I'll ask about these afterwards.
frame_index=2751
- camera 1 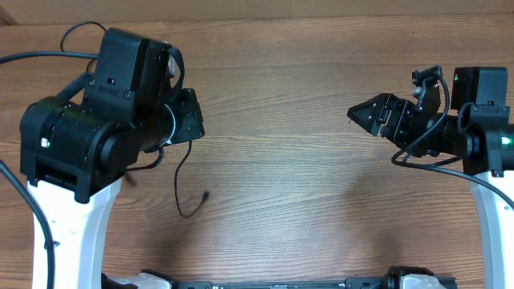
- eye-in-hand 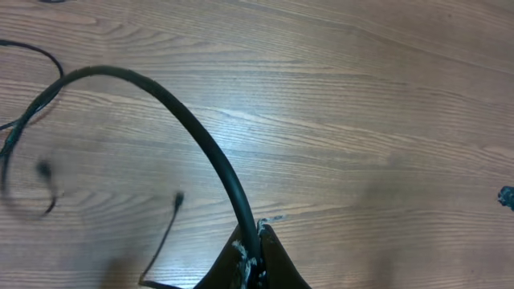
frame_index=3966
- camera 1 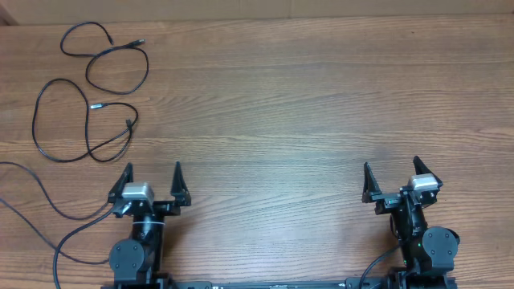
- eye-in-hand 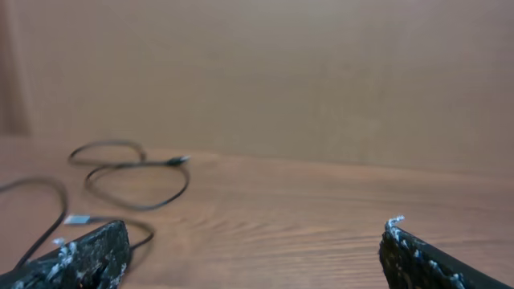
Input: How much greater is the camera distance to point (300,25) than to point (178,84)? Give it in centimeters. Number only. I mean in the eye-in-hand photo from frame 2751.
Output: 7.2
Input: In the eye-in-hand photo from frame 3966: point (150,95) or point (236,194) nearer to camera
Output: point (236,194)
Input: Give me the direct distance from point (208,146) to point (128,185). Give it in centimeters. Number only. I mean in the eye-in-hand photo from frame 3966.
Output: 21.4
